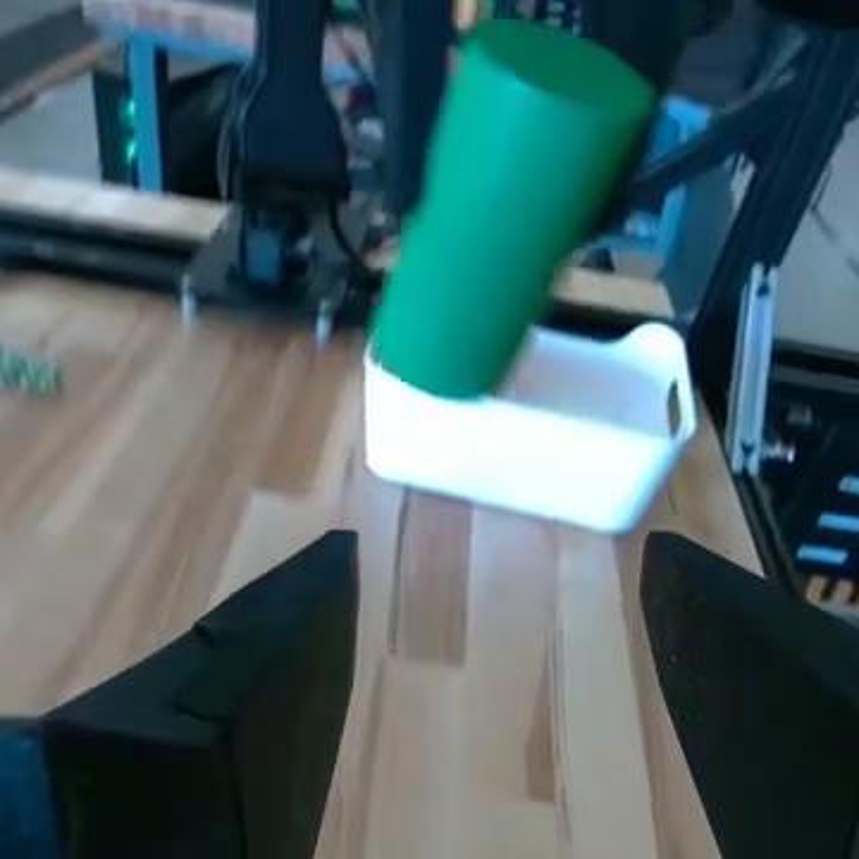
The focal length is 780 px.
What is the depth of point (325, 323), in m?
0.607
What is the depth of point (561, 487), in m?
0.464
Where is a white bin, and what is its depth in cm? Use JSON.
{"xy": [559, 452], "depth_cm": 44.5}
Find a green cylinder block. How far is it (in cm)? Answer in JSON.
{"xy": [547, 110], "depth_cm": 11.0}
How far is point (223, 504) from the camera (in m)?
0.453
